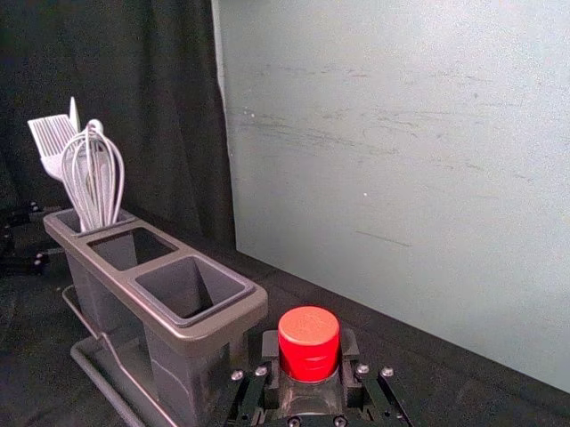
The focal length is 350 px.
the red cap est. width = 24 mm.
viewer distance to the red cap = 132 mm.
